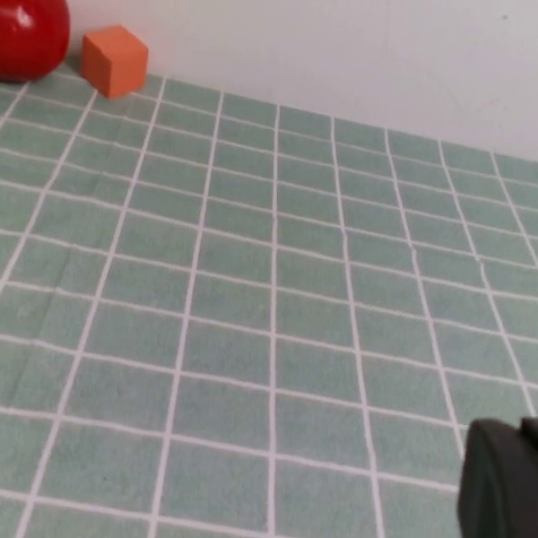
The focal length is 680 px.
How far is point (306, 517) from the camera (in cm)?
29.9
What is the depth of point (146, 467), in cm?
29.6
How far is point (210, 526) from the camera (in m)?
0.284
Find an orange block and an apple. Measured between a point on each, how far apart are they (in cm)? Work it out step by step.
Orange block: at (114, 57), depth ≈ 50.9 cm
Apple: at (14, 40), depth ≈ 47.1 cm
Gap in the image plane ≈ 6.2 cm
Depth gap = 50.9 - 47.1 = 3.8 cm
Straight-line distance = √(gap in the image plane² + depth gap²) = √(6.2² + 3.8²) = 7.3 cm
